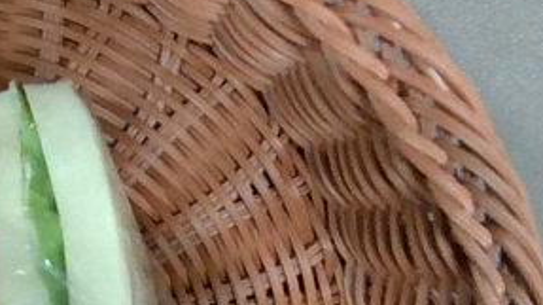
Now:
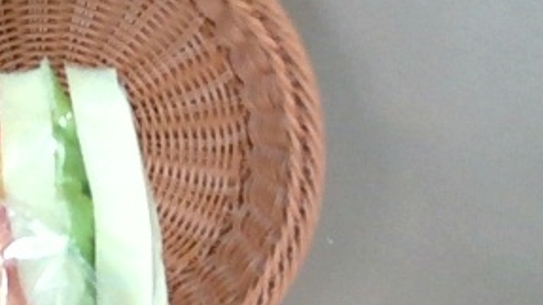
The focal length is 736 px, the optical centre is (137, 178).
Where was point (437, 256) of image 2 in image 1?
out of view
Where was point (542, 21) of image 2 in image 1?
out of view
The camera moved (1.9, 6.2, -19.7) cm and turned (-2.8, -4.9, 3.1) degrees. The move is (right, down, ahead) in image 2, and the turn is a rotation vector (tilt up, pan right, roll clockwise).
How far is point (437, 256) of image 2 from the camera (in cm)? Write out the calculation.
In image 1: out of view, so can't triangulate
Estimated depth ≈ 41.8 cm
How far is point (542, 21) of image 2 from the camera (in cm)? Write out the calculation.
In image 1: out of view, so can't triangulate
Estimated depth ≈ 36.5 cm
